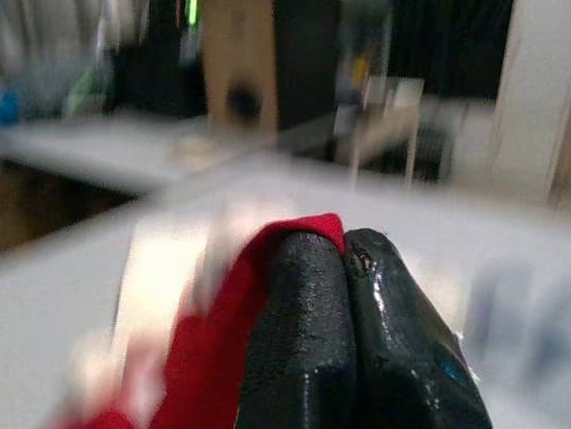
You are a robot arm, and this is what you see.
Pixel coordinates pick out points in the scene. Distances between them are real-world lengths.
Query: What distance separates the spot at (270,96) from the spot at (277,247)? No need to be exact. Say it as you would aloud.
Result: thirty-six inches
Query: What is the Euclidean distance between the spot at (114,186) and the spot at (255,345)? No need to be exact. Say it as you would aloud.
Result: thirty-five inches
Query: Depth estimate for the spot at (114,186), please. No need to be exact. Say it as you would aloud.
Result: thirty-five inches
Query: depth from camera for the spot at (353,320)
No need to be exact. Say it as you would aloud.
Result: three inches
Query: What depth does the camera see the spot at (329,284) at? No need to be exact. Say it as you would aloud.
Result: three inches
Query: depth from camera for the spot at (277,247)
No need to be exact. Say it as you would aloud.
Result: three inches
